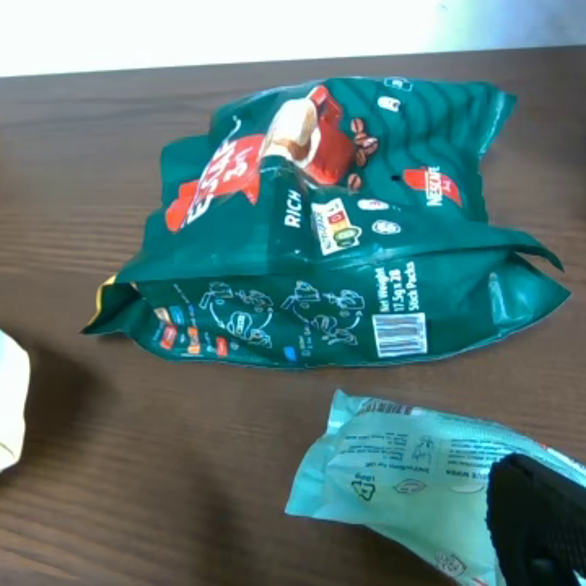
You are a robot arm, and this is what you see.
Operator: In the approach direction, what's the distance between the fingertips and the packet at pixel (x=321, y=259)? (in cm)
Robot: Around 14 cm
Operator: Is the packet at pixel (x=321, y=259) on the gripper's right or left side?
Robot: Right
